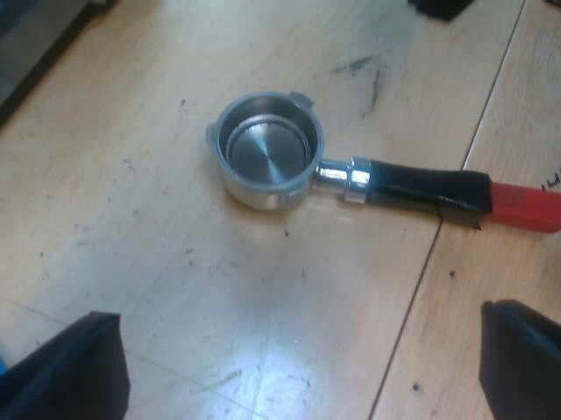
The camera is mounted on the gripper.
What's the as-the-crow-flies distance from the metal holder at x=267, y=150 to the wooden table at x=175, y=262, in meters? 0.082 m
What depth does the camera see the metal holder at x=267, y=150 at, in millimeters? 306 mm
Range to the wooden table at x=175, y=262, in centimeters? 29.1 cm
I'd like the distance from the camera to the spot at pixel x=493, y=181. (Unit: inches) 13.5 in
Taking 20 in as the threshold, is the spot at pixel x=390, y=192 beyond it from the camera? no
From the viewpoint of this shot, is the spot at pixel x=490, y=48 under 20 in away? yes
